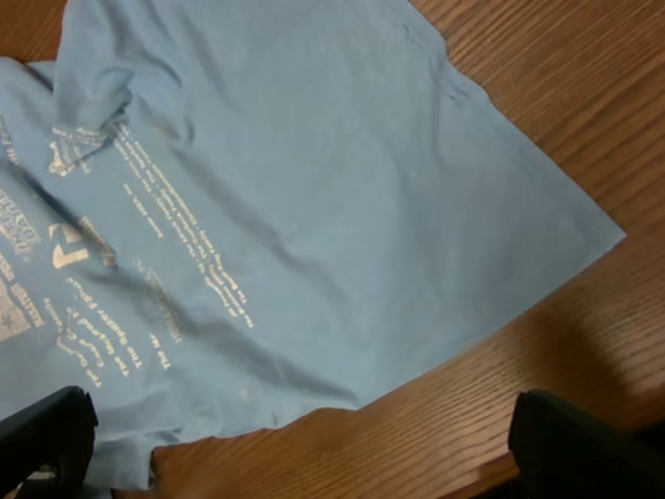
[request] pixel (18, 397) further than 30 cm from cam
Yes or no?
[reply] Yes
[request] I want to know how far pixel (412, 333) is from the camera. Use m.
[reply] 0.34
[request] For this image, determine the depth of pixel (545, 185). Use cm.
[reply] 30
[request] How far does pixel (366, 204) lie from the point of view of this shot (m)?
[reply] 0.33
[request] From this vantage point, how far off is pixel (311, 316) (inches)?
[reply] 14
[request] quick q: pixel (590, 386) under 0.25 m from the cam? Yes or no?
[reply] No
